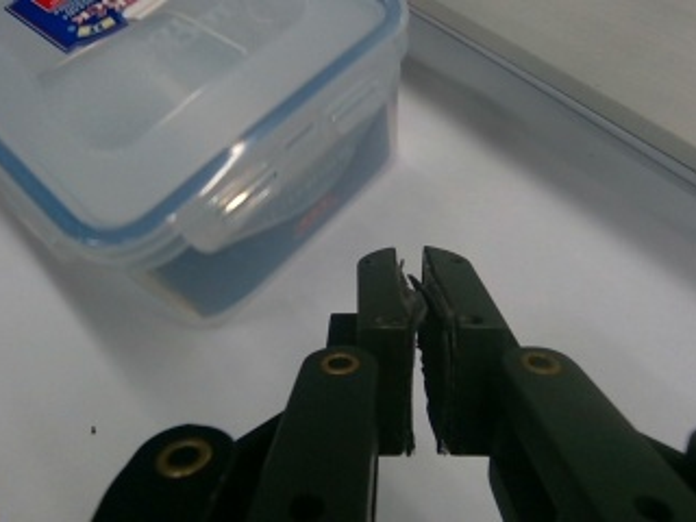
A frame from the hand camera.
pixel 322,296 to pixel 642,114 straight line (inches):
5.6
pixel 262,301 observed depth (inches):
7.0
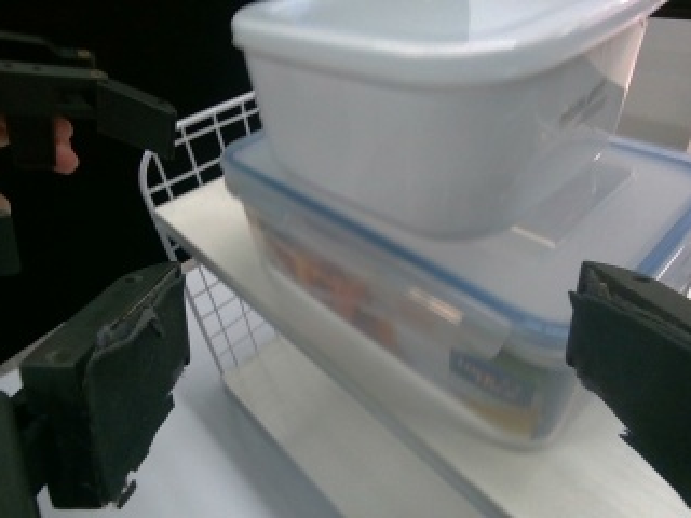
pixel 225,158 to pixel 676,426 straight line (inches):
8.2
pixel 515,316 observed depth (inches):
5.2
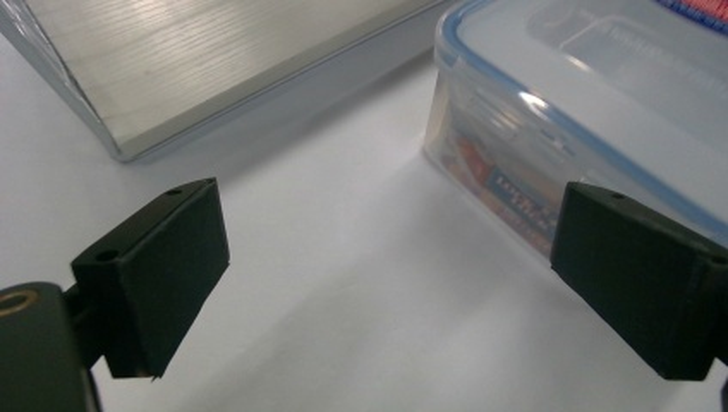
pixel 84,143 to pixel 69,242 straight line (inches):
2.2
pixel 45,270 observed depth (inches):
5.9
